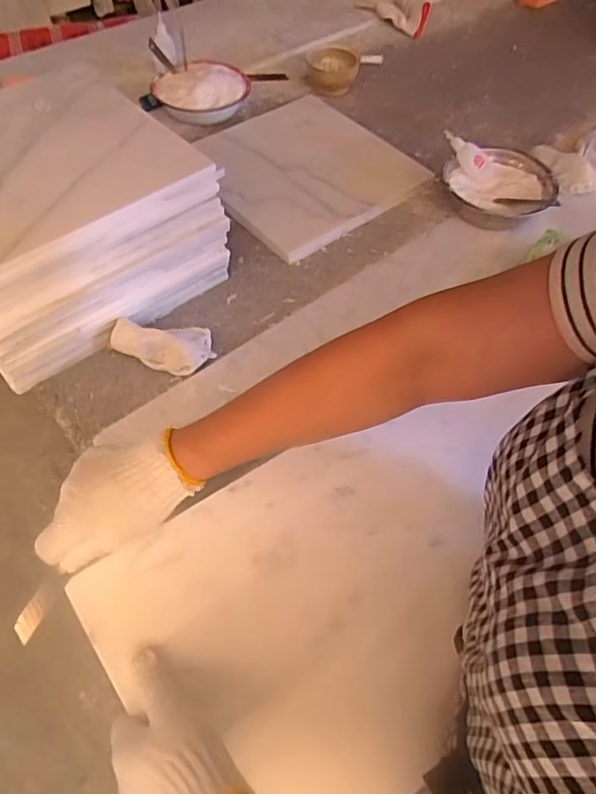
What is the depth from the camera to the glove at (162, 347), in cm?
63.7
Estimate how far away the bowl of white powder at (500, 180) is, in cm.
80.5
